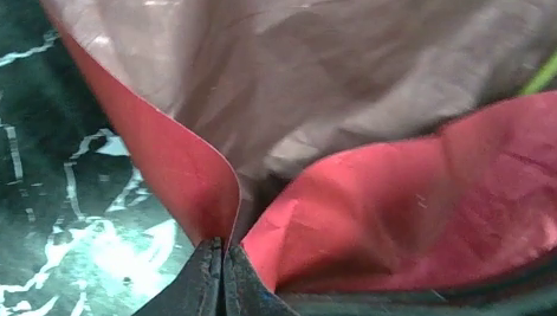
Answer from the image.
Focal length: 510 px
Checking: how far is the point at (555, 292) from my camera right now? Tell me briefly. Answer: Estimated at 14.9 centimetres.
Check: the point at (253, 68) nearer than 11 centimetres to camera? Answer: Nope
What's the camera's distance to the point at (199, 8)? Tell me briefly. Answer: Somewhere near 17.1 centimetres.
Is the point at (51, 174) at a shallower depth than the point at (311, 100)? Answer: Yep
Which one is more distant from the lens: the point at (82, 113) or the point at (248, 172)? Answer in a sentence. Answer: I'd go with the point at (248, 172).
